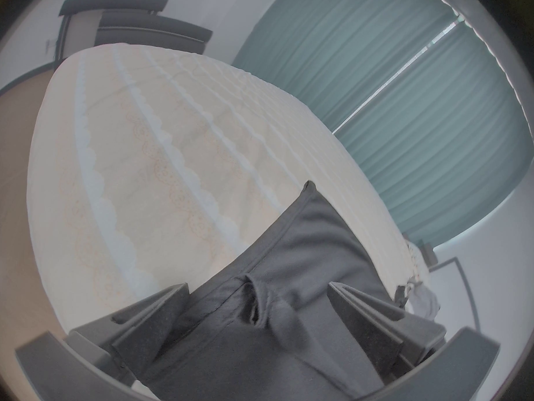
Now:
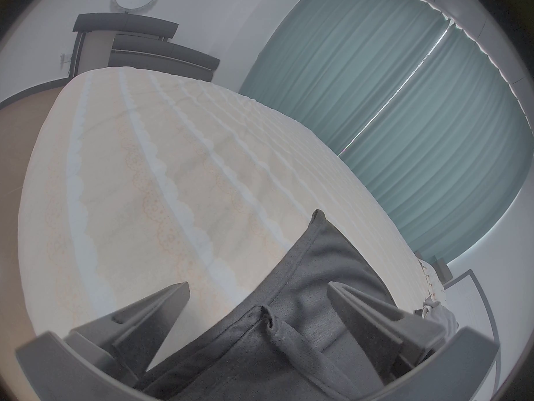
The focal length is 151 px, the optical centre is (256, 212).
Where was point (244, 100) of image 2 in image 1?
[239, 73]
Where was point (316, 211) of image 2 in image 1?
[308, 182]
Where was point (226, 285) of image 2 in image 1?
[230, 238]
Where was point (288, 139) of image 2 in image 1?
[283, 114]
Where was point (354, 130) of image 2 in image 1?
[350, 109]
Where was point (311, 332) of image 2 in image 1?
[302, 282]
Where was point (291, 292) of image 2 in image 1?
[284, 247]
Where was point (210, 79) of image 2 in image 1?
[203, 51]
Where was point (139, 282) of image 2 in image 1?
[156, 235]
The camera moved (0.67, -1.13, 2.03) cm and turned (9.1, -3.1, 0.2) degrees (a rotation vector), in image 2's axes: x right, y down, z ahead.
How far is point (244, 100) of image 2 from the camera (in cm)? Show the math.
In image 1: (239, 73)
Lens distortion: too large to triangulate
Depth: about 52.1 cm
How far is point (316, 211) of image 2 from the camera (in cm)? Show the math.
In image 1: (308, 182)
Lens distortion: small
With the camera's turn undone = (308, 182) rotated by (-9.1, 3.1, -0.2) degrees = (316, 206)
Disparity in y = 206 - 211 = -5 px, too small to triangulate
Depth: about 22.8 cm
